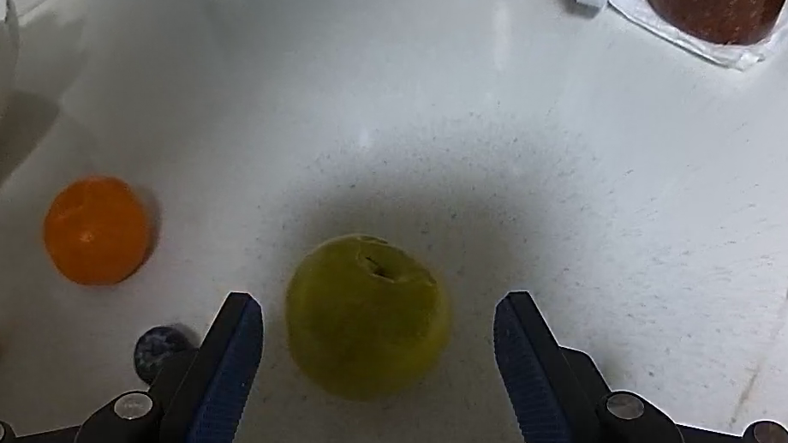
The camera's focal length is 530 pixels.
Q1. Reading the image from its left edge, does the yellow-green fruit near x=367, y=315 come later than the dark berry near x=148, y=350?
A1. Yes

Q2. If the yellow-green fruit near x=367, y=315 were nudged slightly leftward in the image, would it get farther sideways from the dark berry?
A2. No

